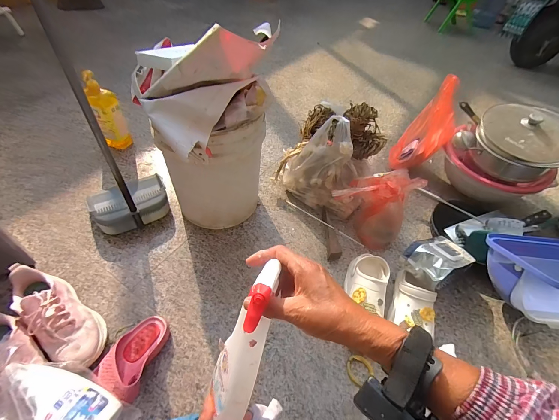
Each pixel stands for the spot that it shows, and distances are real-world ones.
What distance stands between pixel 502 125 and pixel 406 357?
39.95 inches

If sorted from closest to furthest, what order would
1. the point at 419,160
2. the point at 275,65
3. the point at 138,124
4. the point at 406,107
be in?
the point at 419,160 → the point at 138,124 → the point at 406,107 → the point at 275,65

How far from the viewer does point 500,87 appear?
201.1 cm

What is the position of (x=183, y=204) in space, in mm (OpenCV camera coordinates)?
(-302, -17, 878)

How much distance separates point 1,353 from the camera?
20.63 inches

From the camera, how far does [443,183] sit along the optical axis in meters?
1.162

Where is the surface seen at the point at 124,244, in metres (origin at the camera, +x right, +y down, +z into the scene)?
(-0.465, 0.104, 0.841)

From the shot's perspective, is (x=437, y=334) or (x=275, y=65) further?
(x=275, y=65)

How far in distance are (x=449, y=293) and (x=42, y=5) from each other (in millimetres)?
1114

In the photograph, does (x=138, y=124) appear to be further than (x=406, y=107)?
No

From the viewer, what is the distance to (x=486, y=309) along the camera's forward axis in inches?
31.42

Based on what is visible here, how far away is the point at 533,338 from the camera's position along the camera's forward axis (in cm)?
76.1

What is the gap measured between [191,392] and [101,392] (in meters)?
0.172

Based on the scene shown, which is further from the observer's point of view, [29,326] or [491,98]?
[491,98]

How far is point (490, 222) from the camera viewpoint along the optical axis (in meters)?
0.958

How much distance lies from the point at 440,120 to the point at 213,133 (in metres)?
0.885

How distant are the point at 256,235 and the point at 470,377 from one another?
0.698 m

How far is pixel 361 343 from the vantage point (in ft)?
0.901

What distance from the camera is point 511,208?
3.550ft

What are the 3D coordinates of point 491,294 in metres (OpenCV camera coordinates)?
(0.636, 0.253, 0.839)

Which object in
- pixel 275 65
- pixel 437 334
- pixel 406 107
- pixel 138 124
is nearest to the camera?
pixel 437 334

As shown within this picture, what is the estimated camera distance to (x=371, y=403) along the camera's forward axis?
0.262 metres

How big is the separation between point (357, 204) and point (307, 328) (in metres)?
0.732
